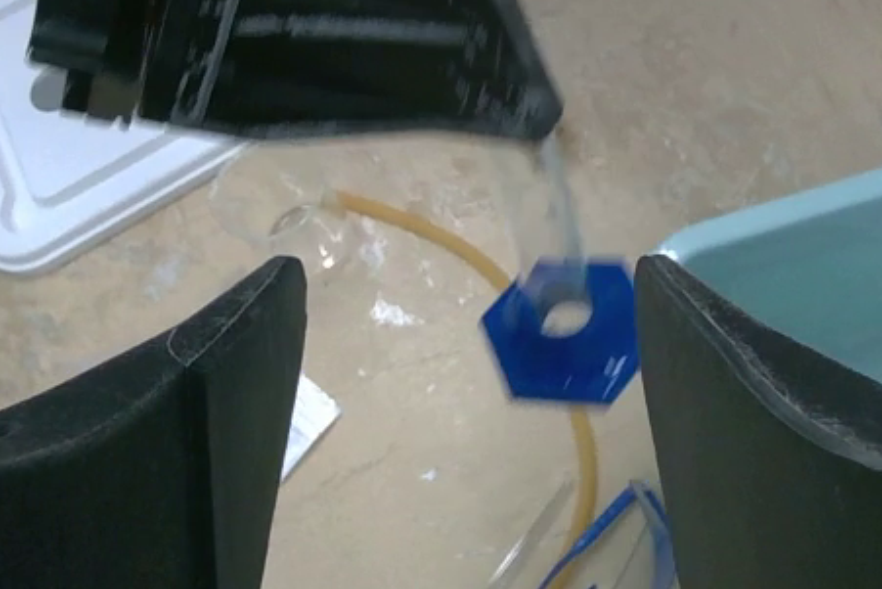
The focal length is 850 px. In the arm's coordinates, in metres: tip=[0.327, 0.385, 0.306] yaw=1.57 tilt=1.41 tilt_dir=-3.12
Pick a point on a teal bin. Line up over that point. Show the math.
Teal bin: pixel (879, 263)
Where the gripper would land: (551, 515)
Offset right in the picture ≈ 0.142 m
Offset up in the picture ≈ 0.082 m
Picture right, in the arm's axes = (cos(yaw), sin(yaw)) = (cos(1.57), sin(1.57)) = (0.001, 1.000)
Picture up, in the arm's axes = (-sin(yaw), cos(yaw)) = (-1.000, 0.001)
Move = offset right × picture right + offset up × picture up = 0.142 × (0.001, 1.000) + 0.082 × (-1.000, 0.001) = (-0.082, 0.142) m
Goal = tip + move = (0.327, 0.385) + (-0.082, 0.142) = (0.245, 0.527) m
Distance to move = √((-0.082)² + 0.142²) = 0.164 m
Lined up before moving (within 0.02 m)? 0.164 ≥ 0.02, so no
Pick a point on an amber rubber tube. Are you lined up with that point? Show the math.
Amber rubber tube: pixel (343, 200)
Where the gripper would land: (551, 515)
Offset right in the picture ≈ -0.114 m
Offset up in the picture ≈ 0.173 m
Picture right, in the arm's axes = (cos(yaw), sin(yaw)) = (cos(1.57), sin(1.57)) = (0.001, 1.000)
Picture up, in the arm's axes = (-sin(yaw), cos(yaw)) = (-1.000, 0.001)
Move = offset right × picture right + offset up × picture up = -0.114 × (0.001, 1.000) + 0.173 × (-1.000, 0.001) = (-0.173, -0.114) m
Goal = tip + move = (0.327, 0.385) + (-0.173, -0.114) = (0.154, 0.271) m
Distance to move = √((-0.173)² + (-0.114)²) = 0.207 m
Lined up (within 0.02 m)? 0.207 ≥ 0.02, so no
